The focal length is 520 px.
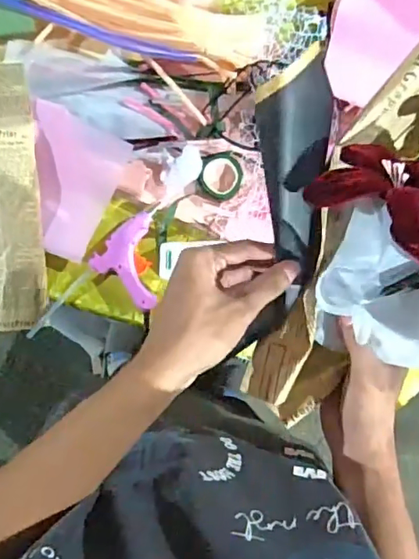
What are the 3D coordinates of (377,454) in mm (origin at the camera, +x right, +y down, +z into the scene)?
(137, 143, 424)

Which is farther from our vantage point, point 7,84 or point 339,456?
point 7,84

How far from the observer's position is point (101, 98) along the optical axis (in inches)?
27.16

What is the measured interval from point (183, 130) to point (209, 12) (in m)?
0.16

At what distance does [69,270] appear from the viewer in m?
0.71

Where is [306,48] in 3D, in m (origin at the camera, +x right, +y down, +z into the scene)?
(0.125, -0.298, 0.690)

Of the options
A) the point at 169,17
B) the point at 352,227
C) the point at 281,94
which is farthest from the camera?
the point at 169,17

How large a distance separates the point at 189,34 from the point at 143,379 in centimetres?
53.3

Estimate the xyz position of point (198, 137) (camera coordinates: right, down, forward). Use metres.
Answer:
(-0.015, -0.195, 0.720)

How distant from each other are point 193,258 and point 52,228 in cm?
37.6

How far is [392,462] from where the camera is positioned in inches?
16.67

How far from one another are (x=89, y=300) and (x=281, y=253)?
385 millimetres

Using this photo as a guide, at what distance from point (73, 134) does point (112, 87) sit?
0.08m

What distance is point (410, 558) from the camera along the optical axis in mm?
407

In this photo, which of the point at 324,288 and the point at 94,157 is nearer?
the point at 324,288

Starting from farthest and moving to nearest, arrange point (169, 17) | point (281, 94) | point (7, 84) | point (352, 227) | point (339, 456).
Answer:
1. point (169, 17)
2. point (7, 84)
3. point (339, 456)
4. point (352, 227)
5. point (281, 94)

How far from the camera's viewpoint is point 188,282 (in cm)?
36.9

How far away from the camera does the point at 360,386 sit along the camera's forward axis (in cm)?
41.7

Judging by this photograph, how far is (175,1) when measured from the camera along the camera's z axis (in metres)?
0.70

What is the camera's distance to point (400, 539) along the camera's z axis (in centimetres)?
40.8

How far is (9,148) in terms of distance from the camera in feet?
2.18

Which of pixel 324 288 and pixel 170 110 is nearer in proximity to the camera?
pixel 324 288

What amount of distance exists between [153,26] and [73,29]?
4.19 inches
